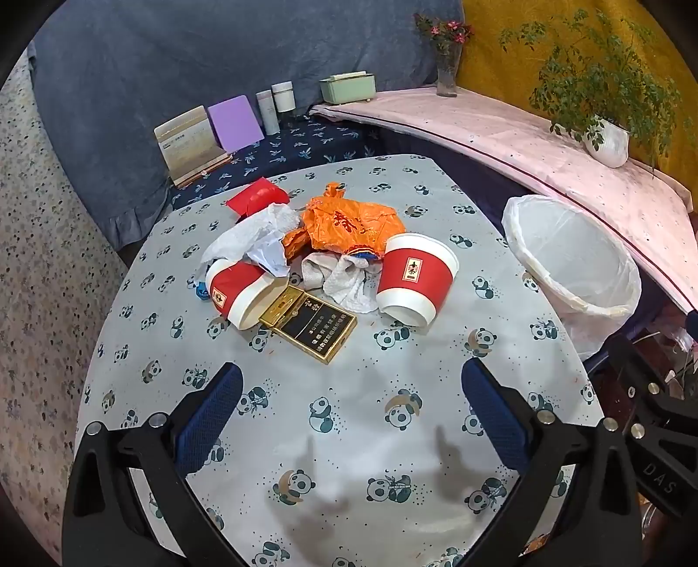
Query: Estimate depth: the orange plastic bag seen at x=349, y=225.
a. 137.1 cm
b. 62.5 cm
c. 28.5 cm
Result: c.
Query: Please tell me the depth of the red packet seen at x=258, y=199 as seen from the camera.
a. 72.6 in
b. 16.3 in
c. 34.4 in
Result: b.
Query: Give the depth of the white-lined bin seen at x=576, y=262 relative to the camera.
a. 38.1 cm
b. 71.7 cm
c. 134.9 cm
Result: a.
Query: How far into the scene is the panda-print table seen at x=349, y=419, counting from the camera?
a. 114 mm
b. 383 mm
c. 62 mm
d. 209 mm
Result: d.
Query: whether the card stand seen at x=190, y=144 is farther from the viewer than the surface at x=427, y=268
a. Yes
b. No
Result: a.
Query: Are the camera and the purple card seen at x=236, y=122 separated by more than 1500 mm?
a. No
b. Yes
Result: a.
